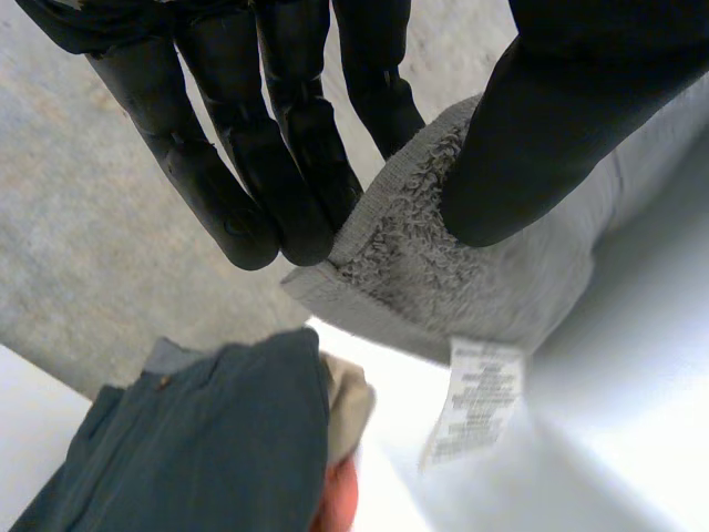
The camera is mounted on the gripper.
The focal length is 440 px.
If I'm looking through this camera, how far away is the spot at pixel (351,446)? [m] Answer in JSON.

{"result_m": 0.372}

Tell me the distance between the camera and the spot at pixel (466,24). [m] Answer in JSON.

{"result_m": 0.673}

Tell me the distance between the camera and the spot at pixel (224,288). [m] Answer in JSON.

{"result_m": 0.633}

is the camera less than 0.7 m away from the spot at pixel (146,406)
Answer in JSON.

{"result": true}

Please report the distance between the lens and the spot at pixel (30,336). [m] Answer in JSON.

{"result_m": 0.571}

What is the Euclidean distance between the spot at pixel (299,112) and the spot at pixel (466,24)? [m] Answer in JSON.

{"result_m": 0.655}

Can you tell me whether the spot at pixel (37,375) or the spot at pixel (299,112) is closer to the camera? Answer in JSON.

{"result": "spot at pixel (299,112)"}

Quick check: how far is the spot at pixel (146,406) from the spot at pixel (30,336)? [m] Answer in JSON.

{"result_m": 0.319}

